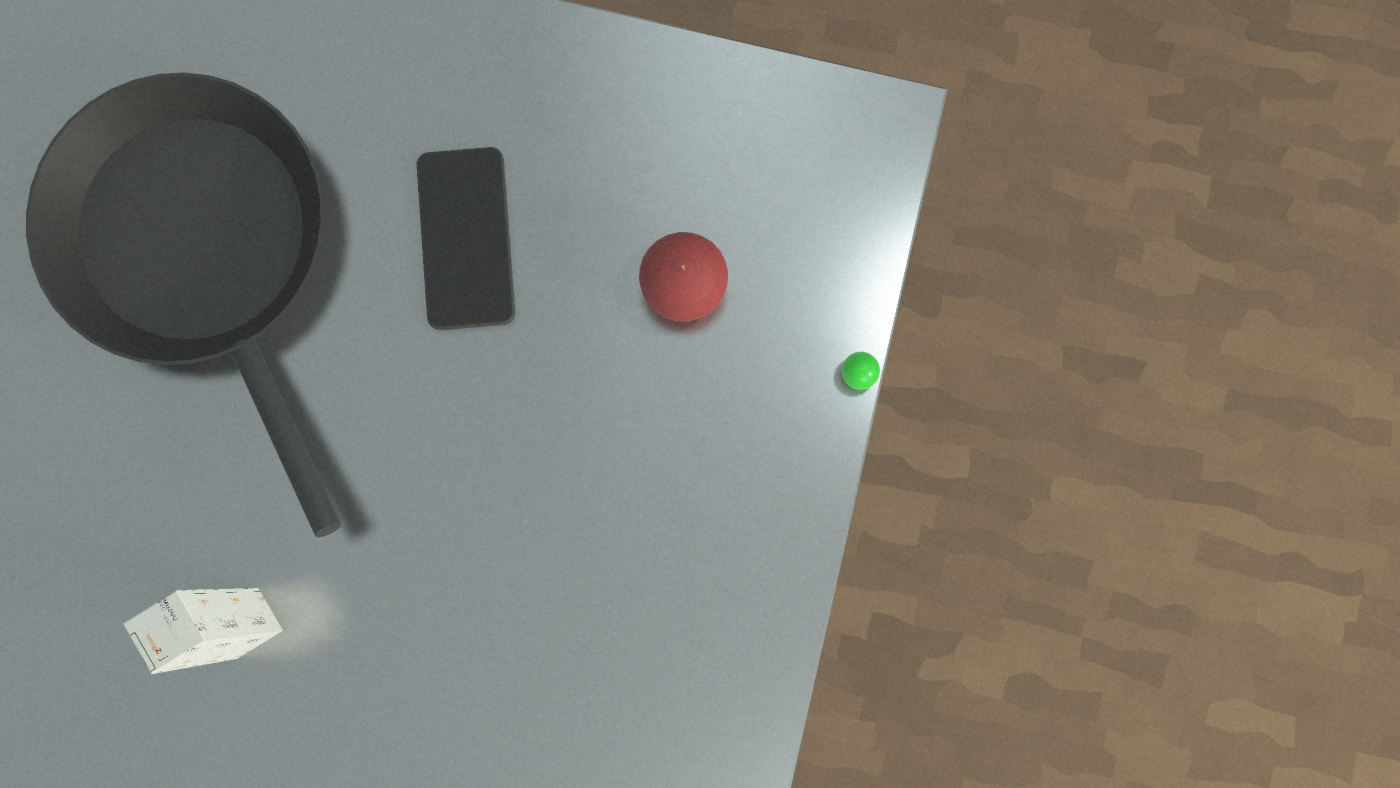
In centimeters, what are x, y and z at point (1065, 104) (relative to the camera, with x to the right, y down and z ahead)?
(46.2, -36.6, 204.0)

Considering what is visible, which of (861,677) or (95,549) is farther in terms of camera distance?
(861,677)

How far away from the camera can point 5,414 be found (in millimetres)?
1325

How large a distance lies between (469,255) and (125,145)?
30.4cm

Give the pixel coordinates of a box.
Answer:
(201, 627)

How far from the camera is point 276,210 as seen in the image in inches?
52.80

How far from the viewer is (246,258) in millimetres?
1336

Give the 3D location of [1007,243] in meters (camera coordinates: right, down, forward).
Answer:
(0.385, -0.188, 2.020)

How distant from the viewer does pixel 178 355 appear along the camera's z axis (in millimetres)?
1296

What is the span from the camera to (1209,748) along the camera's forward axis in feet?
6.401

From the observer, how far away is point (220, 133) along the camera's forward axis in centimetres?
134.8

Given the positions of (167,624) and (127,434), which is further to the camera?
(127,434)

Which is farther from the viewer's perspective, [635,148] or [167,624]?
[635,148]

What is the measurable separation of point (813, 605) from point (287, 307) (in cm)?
48.6

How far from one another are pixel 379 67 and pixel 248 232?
17.7 centimetres

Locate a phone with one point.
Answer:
(465, 238)

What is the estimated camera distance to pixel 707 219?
4.415 feet

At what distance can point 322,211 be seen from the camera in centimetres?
129.9

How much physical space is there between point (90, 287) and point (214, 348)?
12.6 centimetres
